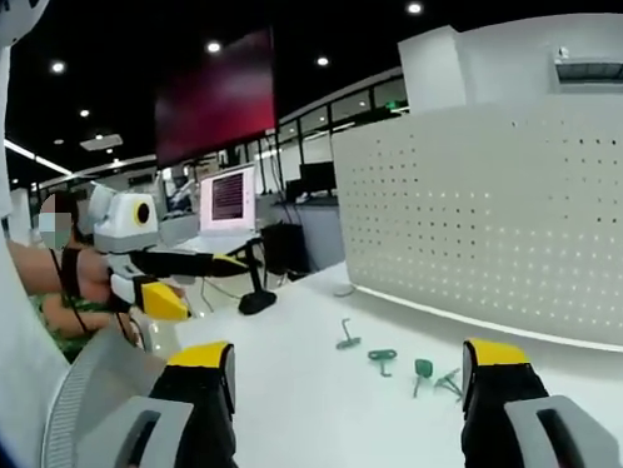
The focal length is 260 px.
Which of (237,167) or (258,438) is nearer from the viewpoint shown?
(258,438)

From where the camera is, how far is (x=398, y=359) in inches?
14.12

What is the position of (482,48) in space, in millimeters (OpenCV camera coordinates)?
(1716, -1963, 1820)

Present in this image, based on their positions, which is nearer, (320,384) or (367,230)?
(320,384)

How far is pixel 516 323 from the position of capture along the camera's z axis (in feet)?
1.043

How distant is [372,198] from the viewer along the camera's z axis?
522 millimetres

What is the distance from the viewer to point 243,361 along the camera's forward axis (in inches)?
16.39

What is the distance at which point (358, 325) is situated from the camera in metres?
0.476

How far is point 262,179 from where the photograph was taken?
6.130 meters

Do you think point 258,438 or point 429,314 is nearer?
point 258,438

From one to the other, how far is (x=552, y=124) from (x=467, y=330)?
0.355 m

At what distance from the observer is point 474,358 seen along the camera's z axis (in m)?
0.075

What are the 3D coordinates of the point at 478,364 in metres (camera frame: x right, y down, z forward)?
(0.055, 0.046, 0.069)

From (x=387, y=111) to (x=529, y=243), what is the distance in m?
3.881

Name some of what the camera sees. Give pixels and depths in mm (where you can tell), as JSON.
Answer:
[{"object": "white perforated mounting plate", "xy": [526, 219], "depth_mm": 281}, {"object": "mesh office chair", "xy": [88, 394]}]

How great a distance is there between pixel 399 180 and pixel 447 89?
2465 mm

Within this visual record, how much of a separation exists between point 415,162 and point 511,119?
0.601 feet

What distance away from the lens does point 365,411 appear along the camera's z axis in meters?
0.273
